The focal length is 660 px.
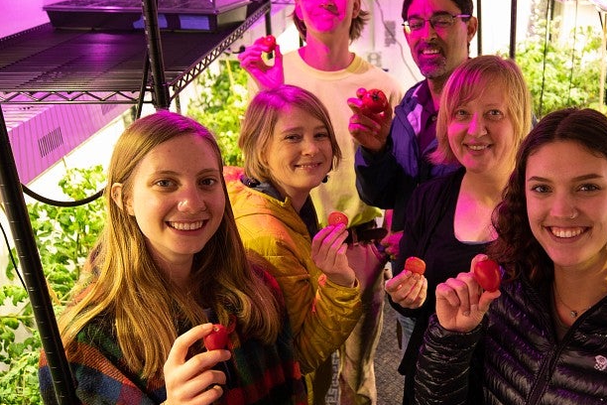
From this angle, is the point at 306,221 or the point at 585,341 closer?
the point at 585,341

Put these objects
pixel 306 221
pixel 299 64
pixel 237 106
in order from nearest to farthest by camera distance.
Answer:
pixel 306 221 → pixel 299 64 → pixel 237 106

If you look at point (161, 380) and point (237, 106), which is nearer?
point (161, 380)

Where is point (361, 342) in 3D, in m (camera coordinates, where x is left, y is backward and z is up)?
(-0.24, -2.59, -0.56)

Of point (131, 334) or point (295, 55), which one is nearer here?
point (131, 334)

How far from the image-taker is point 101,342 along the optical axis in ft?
4.36

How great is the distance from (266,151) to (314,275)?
385 millimetres

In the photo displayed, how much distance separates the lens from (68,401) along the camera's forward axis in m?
1.32

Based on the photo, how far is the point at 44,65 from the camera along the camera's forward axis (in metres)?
2.42

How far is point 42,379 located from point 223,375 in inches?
17.5

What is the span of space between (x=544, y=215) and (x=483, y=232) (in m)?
0.54

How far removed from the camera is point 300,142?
1867 millimetres

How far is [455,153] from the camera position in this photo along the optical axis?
6.05ft

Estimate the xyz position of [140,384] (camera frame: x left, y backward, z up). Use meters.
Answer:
(0.30, -1.34, -0.35)

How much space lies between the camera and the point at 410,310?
1.76m

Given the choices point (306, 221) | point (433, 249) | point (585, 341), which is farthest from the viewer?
point (306, 221)

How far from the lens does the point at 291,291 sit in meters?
1.66

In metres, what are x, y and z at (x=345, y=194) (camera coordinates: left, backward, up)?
(-0.18, -2.61, 0.03)

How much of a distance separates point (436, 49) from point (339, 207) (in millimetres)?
718

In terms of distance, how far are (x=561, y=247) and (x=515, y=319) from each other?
208 millimetres

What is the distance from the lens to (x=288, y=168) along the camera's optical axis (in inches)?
73.9

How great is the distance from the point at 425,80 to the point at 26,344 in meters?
1.59

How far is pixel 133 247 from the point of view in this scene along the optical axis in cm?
136
